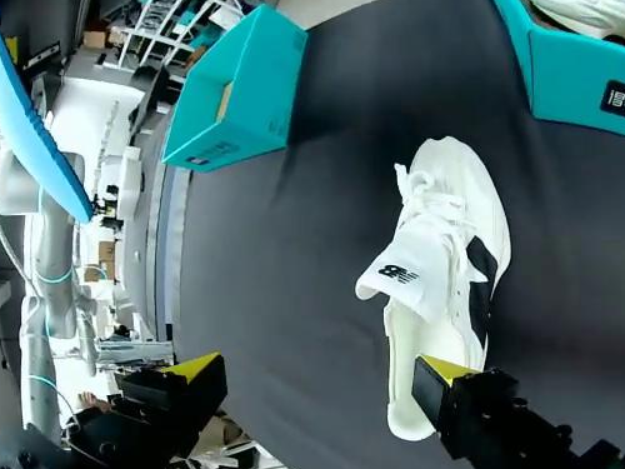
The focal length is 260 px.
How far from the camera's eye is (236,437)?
110.3cm

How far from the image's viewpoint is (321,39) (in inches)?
17.27

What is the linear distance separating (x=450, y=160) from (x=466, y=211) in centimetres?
5.6

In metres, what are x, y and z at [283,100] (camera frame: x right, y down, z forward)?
(-0.056, -0.251, 0.445)

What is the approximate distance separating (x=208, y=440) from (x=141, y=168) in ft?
6.193

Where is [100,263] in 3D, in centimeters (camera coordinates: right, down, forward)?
(-343.1, 34.8, 321.5)

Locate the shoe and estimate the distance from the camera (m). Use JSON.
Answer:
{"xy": [439, 280], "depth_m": 0.158}

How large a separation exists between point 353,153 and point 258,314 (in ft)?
1.106

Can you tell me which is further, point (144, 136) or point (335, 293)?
point (144, 136)

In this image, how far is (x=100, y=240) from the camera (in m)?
3.227

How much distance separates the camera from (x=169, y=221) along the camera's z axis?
3.704 feet

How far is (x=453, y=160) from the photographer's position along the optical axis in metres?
0.223

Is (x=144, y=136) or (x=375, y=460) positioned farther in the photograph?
(x=144, y=136)

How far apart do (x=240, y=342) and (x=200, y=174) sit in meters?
0.509

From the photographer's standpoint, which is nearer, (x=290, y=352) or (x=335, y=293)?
(x=335, y=293)

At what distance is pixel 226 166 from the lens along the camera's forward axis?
2.039ft

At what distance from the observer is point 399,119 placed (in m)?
0.318

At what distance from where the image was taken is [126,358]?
156.1 cm
